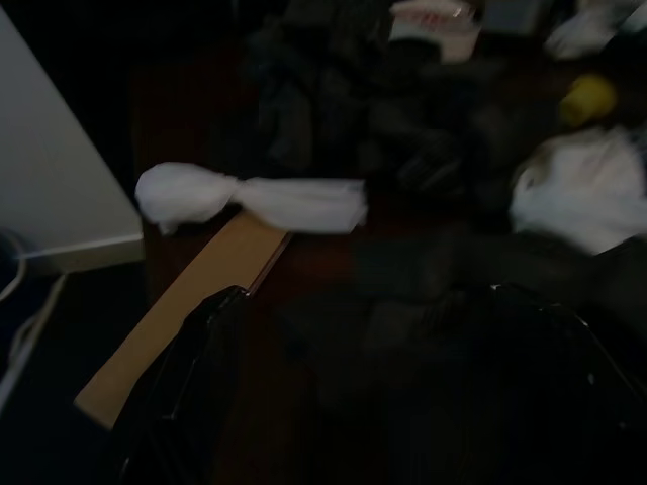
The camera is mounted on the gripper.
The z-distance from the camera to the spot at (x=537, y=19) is 390 mm.
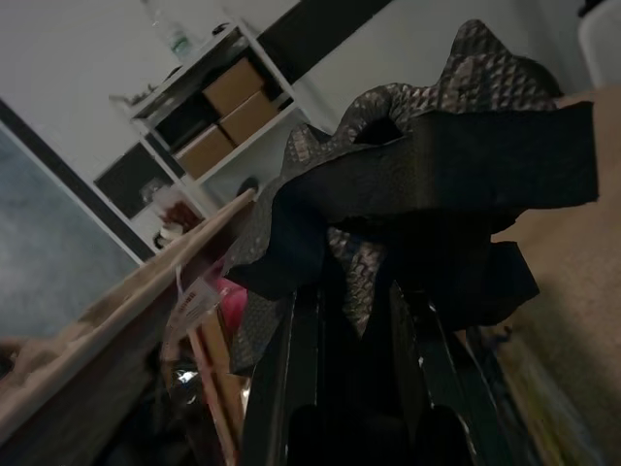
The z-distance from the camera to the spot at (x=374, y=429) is 79 mm.
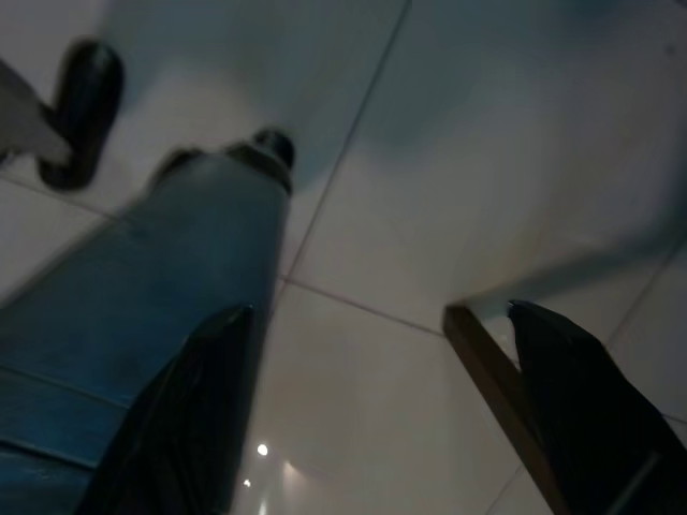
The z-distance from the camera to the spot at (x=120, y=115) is 544 mm.
